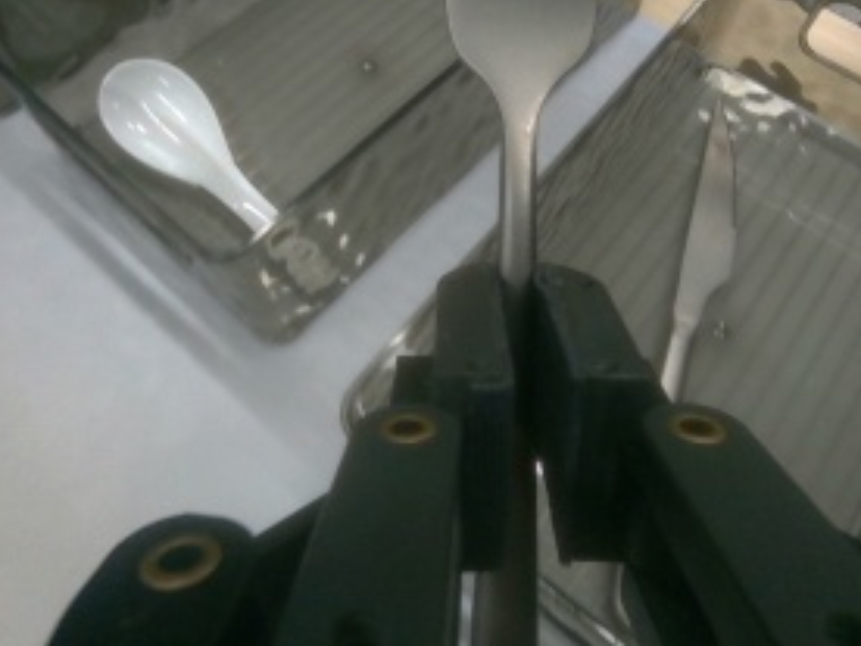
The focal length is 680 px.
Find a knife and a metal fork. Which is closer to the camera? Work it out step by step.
Knife: pixel (703, 248), depth ≈ 28.5 cm
Metal fork: pixel (519, 4), depth ≈ 9.2 cm
Compare the depths: 9.2 < 28.5
Closer: metal fork
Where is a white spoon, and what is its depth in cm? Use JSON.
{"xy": [179, 135], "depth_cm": 28.9}
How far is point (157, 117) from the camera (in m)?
0.289
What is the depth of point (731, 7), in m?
0.306
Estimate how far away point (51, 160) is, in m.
0.303
